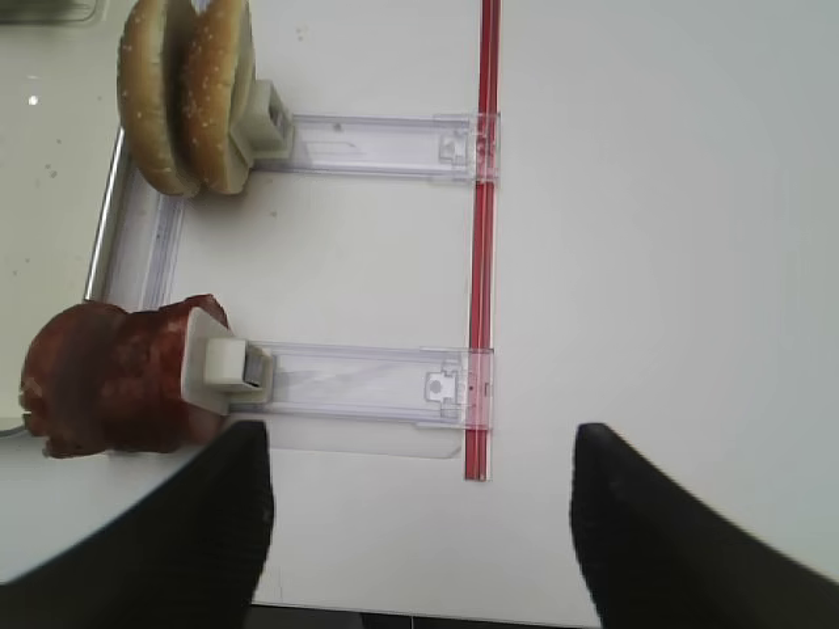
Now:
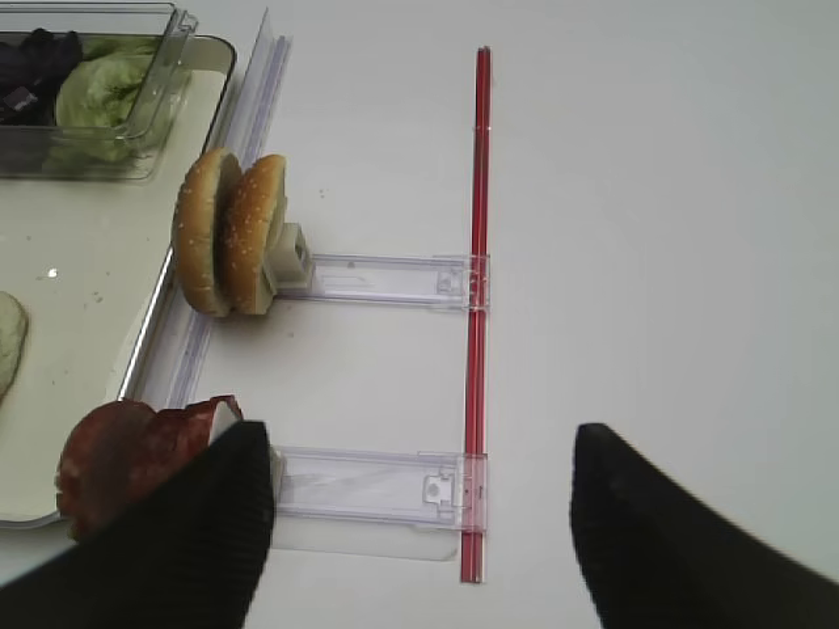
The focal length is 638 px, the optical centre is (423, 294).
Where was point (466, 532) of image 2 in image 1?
[470, 430]
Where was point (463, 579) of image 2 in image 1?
[467, 477]
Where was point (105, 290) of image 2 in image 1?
[58, 162]
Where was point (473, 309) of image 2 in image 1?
[481, 181]
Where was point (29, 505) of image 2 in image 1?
[7, 405]
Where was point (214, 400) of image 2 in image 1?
[188, 302]
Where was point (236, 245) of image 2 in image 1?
[195, 116]
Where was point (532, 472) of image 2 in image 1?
[543, 366]
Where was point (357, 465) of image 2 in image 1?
[353, 361]
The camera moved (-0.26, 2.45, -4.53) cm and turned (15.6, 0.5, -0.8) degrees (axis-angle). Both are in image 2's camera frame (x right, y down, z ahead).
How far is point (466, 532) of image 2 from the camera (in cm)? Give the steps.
Same point in image 1: (470, 430)
Lens distortion: small
Corrected for the turn = (470, 430) rotated by (-15.6, -0.5, 0.8) degrees = (466, 629)
Disparity in y = 629 - 532 = 97 px
Pixels from centre = 629 - 294 = 335 px
Depth = (focal length · move down - pixels from centre · move ahead) / disparity = (638 · 2.45 - 335 · (-4.53)) / 97 = (1563.1 - (-1517.55)) / 97 = 3080.65 / 97 = 31.8 cm
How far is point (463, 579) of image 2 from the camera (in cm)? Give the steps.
Same point in image 1: (467, 477)
Lens distortion: small
Corrected for the turn = (467, 477) rotated by (-15.6, -0.5, 0.8) degrees = (462, 687)
Disparity in y = 687 - 579 = 108 px
Pixels from centre = 687 - 294 = 393 px
Depth = (focal length · move down - pixels from centre · move ahead) / disparity = (638 · 2.45 - 393 · (-4.53)) / 108 = (1563.1 - (-1780.29)) / 108 = 3343.39 / 108 = 31.0 cm
